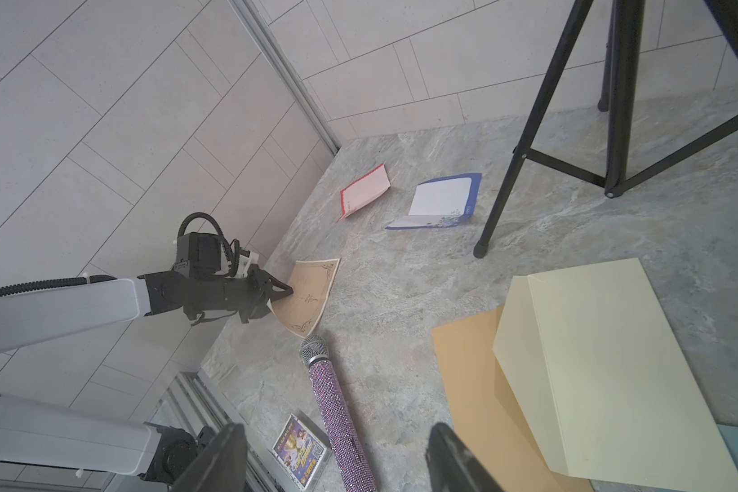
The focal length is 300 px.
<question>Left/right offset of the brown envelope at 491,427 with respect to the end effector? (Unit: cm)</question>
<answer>right: 18.3</answer>
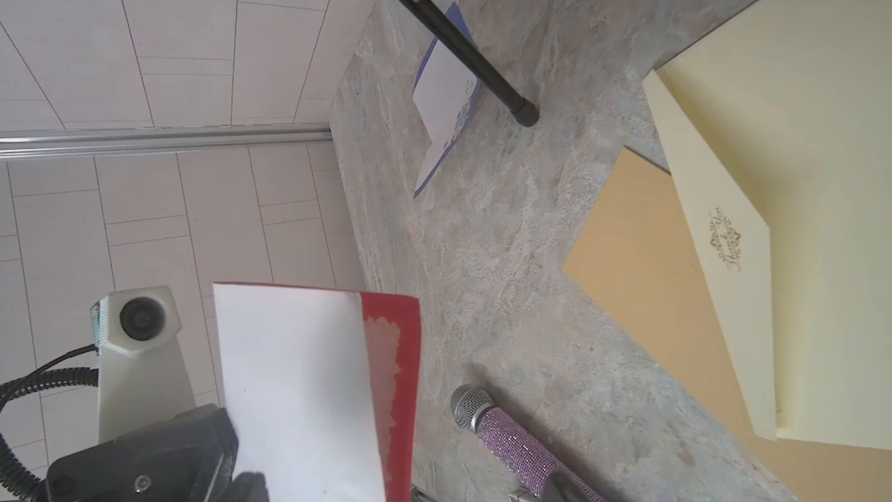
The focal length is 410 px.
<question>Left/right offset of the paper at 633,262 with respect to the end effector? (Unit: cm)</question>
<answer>right: 17.6</answer>
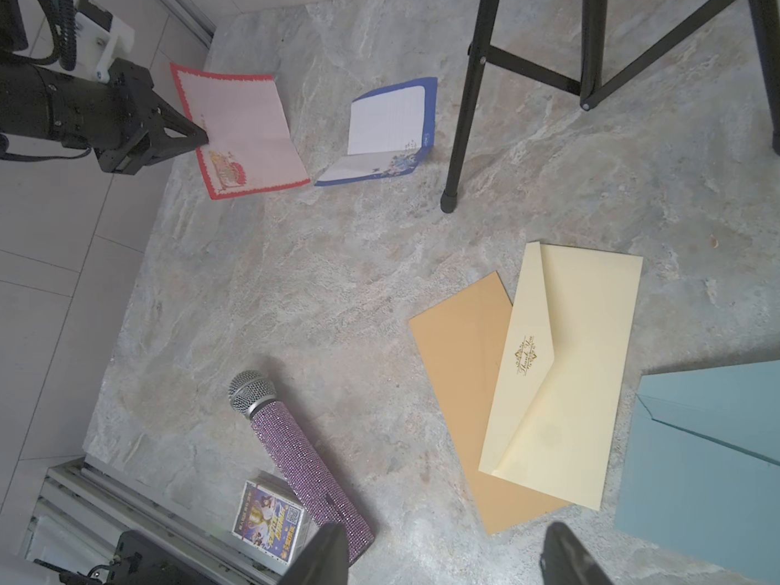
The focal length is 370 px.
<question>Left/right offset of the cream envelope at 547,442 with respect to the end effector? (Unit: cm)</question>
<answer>right: 9.9</answer>
